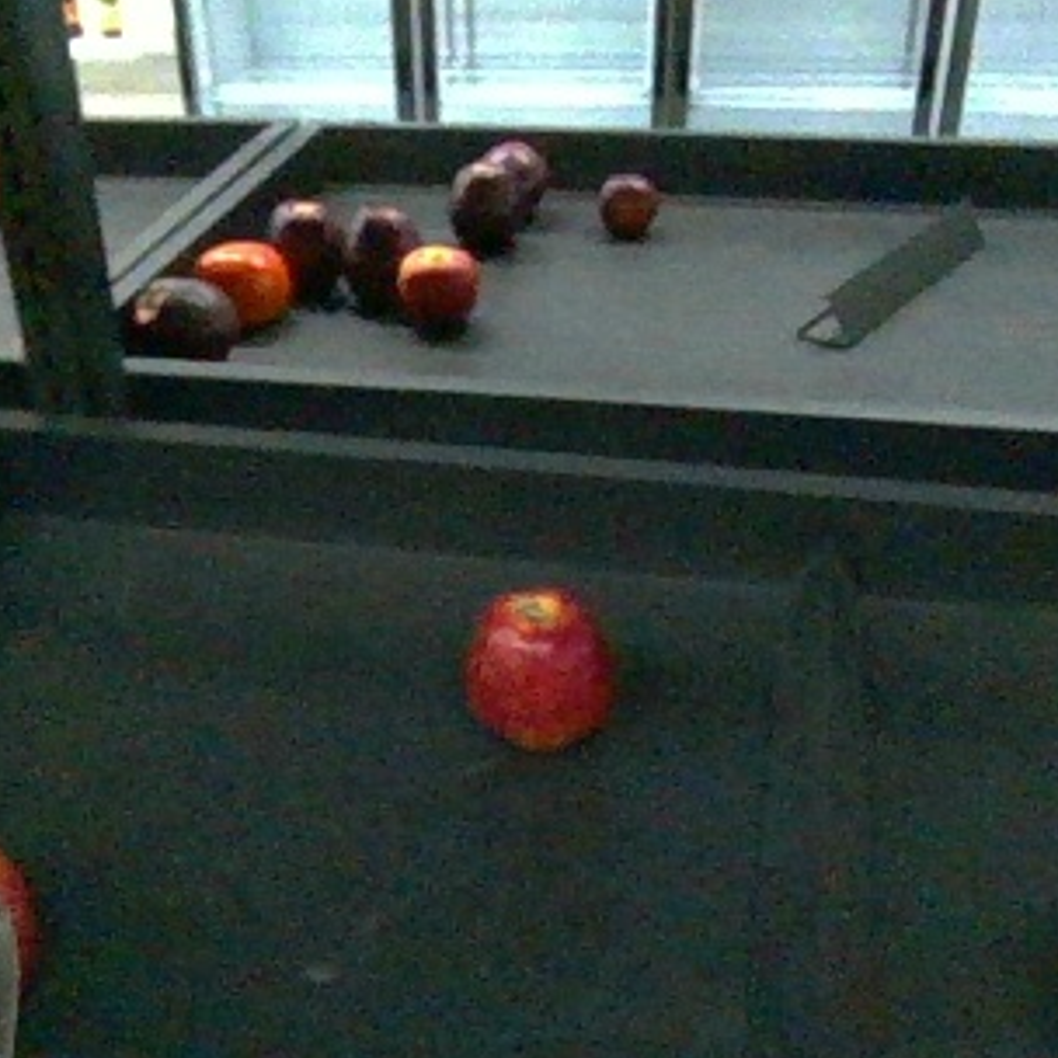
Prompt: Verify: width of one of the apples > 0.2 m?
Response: Nope

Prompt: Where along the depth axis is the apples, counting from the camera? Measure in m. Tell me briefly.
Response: Somewhere near 0.731 m.

